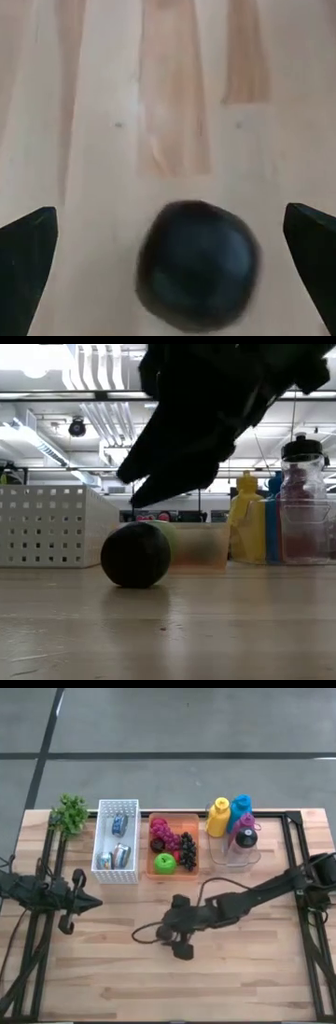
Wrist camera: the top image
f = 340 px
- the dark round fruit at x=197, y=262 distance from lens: 5 inches.
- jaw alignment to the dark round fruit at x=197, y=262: 0 inches right and 1 inch down.
